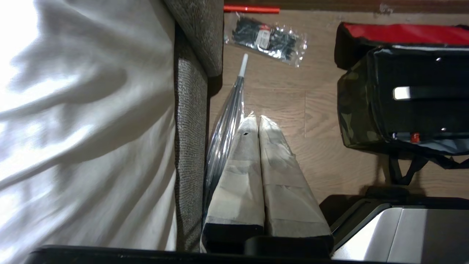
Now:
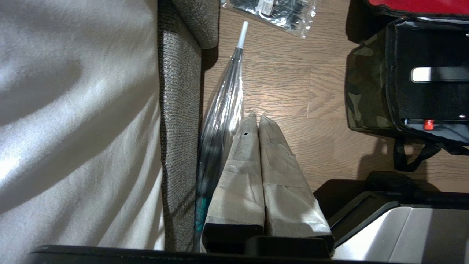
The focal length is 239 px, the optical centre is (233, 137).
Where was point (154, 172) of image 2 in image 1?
[168, 173]
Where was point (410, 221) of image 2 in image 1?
[403, 221]
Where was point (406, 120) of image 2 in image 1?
[394, 134]
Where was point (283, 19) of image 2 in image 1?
[279, 51]
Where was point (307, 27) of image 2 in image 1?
[300, 57]
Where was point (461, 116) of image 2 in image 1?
[442, 128]
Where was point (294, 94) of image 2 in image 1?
[291, 115]
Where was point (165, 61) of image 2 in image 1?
[180, 82]
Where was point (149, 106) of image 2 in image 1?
[167, 114]
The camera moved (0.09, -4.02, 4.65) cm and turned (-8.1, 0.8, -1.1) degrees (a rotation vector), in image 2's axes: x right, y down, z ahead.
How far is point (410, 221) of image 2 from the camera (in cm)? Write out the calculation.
Same point in image 1: (403, 221)
Lens distortion: small
Corrected for the turn = (403, 221) rotated by (8.1, -0.8, 1.1) degrees = (390, 187)
Shift in y = 187 - 221 = -34 px
Pixels from centre = 187 - 137 = 50 px
Depth = (focal length * move down - pixels from centre * move ahead) / shift = (239 * (-4.02) - 50 * 4.65) / (-34) = (-960.78 - 232.5) / (-34) = -1193.28 / (-34) = 35.1 cm
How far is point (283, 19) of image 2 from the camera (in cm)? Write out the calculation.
Same point in image 1: (279, 51)
Lens distortion: small
Corrected for the turn = (279, 51) rotated by (8.1, -0.8, 1.1) degrees = (280, 12)
Shift in y = 12 - 19 = -7 px, too small to triangulate
Depth ≈ 59.2 cm
